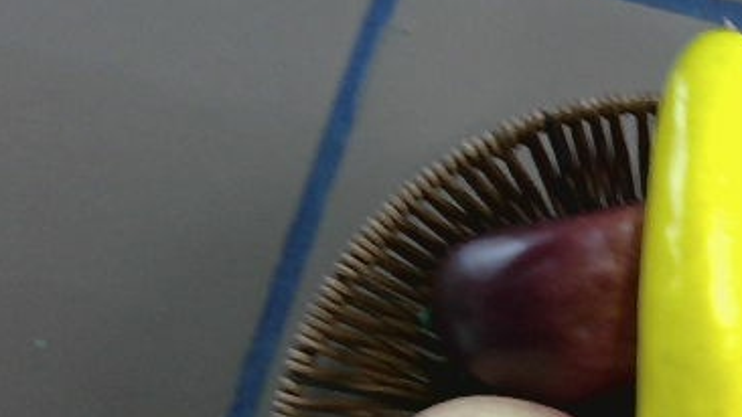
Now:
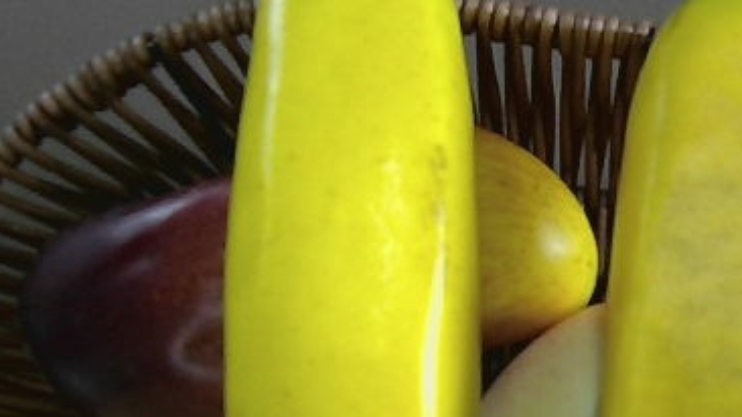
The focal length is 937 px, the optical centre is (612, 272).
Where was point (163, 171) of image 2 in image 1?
[517, 204]
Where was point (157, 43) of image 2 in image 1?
[549, 116]
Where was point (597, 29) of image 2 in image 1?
out of view
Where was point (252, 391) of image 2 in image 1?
[672, 346]
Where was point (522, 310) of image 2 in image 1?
out of view
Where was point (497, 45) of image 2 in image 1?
out of view
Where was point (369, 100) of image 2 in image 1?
out of view
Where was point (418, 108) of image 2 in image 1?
out of view
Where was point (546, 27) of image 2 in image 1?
out of view
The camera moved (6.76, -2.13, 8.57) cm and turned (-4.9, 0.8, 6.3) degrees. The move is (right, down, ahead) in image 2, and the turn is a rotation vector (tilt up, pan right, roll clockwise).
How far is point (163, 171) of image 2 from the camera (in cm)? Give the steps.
In image 1: (517, 204)
Lens distortion: small
Without the rotation = (517, 204) rotated by (4.9, -0.8, -6.3) degrees = (491, 134)
Shift in x = 491 - 163 = 328 px
Pixels from centre = 491 - 612 = -121 px
Depth = (focal length × move right - pixels from centre × move ahead) / shift = (937 × 6.76 - (-121) × 8.57) / 328 = (6334.12 - (-1036.97)) / 328 = 7371.09 / 328 = 22.5 cm
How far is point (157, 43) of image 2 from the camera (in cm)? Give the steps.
In image 1: (549, 116)
Lens distortion: small
Without the rotation = (549, 116) rotated by (4.9, -0.8, -6.3) degrees = (513, 41)
Shift in x = 513 - 157 = 356 px
Pixels from centre = 513 - 612 = -99 px
Depth = (focal length × move right - pixels from centre × move ahead) / shift = (937 × 6.76 - (-99) × 8.57) / 356 = (6334.12 - (-848.43)) / 356 = 7182.55 / 356 = 20.2 cm
